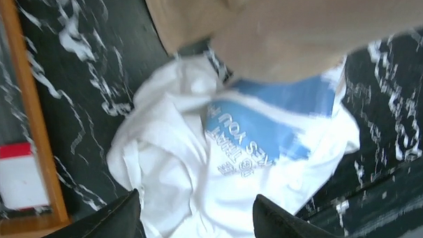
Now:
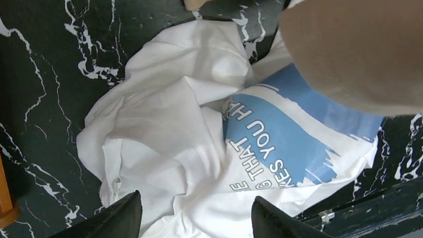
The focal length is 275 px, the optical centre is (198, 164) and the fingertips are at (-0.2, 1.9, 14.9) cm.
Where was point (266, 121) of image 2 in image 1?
[233, 113]
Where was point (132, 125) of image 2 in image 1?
[136, 131]
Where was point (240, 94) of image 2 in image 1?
[212, 100]
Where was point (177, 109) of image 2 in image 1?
[163, 114]
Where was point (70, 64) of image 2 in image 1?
[97, 107]
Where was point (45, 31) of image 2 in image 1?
[79, 88]
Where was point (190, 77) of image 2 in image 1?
[170, 93]
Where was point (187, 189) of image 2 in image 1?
[192, 183]
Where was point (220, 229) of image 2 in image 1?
[234, 222]
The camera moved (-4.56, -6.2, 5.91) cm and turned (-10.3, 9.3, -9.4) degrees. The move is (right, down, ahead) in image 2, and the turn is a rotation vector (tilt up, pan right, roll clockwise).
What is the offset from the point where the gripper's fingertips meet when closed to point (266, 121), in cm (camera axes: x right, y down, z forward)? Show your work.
Match in image 1: (233, 113)
Lens distortion: small
Without the rotation = (233, 113) rotated by (10.3, -9.3, 9.4) degrees = (201, 64)
Disparity in x = 201 - 266 = -65 px
Pixels from centre = 201 - 198 = 3 px
Depth = (focal length · move right - pixels from centre · move ahead) / disparity = (275 · (-4.56) - 3 · 5.91) / (-65) = (-1254 - 17.73) / (-65) = -1271.73 / (-65) = 19.6 cm
Right of the camera = (x - centre x) · depth / focal length = (266 - 198) · 19.6 / 275 = 4.8 cm
Down from the camera = (y - centre y) · depth / focal length = (121 - 164) · 19.6 / 275 = -3.1 cm
From the fingertips = (right, down, depth) - fingertips = (4.8, -3.1, 19.6) - (-0.2, 1.9, 14.9) = (5.0, -5.0, 4.7) cm
Is that point where the fingertips would close? no
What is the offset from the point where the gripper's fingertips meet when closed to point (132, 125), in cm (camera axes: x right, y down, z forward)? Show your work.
Match in image 1: (136, 131)
Lens distortion: small
Without the rotation = (136, 131) rotated by (10.3, -9.3, 9.4) degrees = (94, 61)
Disparity in y = 61 - 125 = -64 px
Pixels from centre = 61 - 164 = -103 px
Depth = (focal length · move down - pixels from centre · move ahead) / disparity = (275 · (-6.2) - (-103) · 5.91) / (-64) = (-1705 - (-608.73)) / (-64) = -1096.27 / (-64) = 17.1 cm
Right of the camera = (x - centre x) · depth / focal length = (132 - 198) · 17.1 / 275 = -4.1 cm
Down from the camera = (y - centre y) · depth / focal length = (125 - 164) · 17.1 / 275 = -2.4 cm
From the fingertips = (right, down, depth) - fingertips = (-4.1, -2.4, 17.1) - (-0.2, 1.9, 14.9) = (-3.9, -4.3, 2.2) cm
Is that point where the fingertips would close? no
